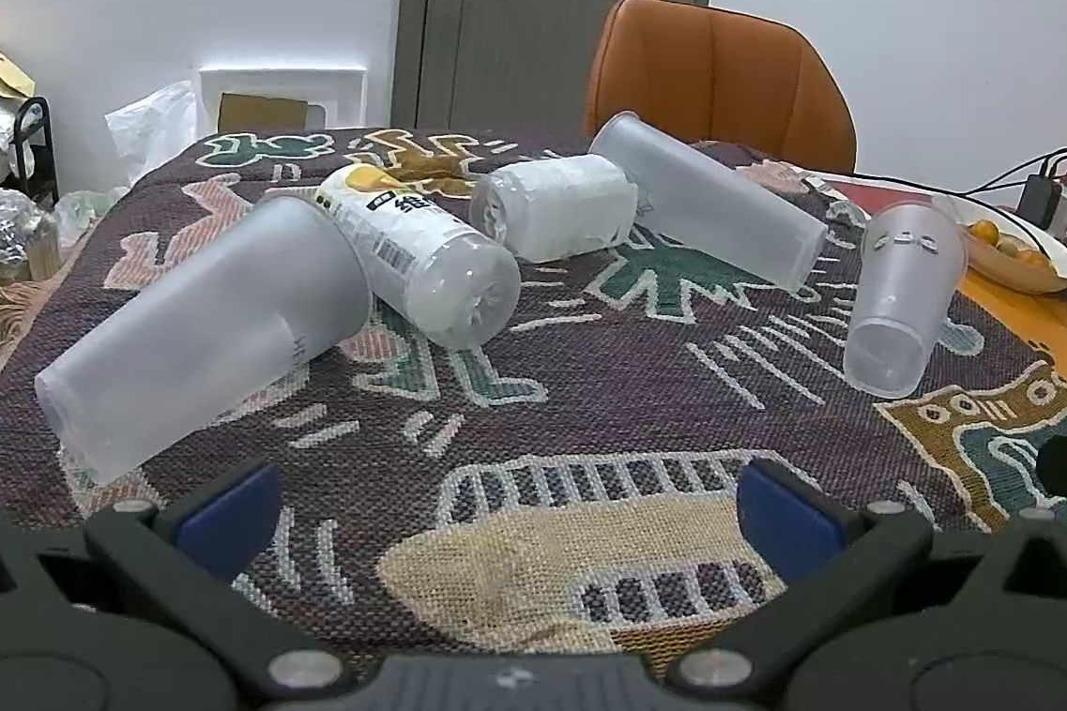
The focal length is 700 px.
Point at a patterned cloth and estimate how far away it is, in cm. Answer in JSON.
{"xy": [530, 491], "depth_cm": 28.4}
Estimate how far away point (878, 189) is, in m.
0.780
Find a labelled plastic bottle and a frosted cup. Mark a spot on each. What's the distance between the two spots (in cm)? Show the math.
Labelled plastic bottle: pixel (432, 266), depth ≈ 34.5 cm
Frosted cup: pixel (270, 292), depth ≈ 29.1 cm
Difference in the image plane ≈ 6.6 cm
Depth difference = 34.5 - 29.1 = 5.4 cm
Distance = √(difference in the image plane² + depth difference²) = √(6.6² + 5.4²) = 8.5 cm
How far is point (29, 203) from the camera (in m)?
1.151
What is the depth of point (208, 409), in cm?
28.0
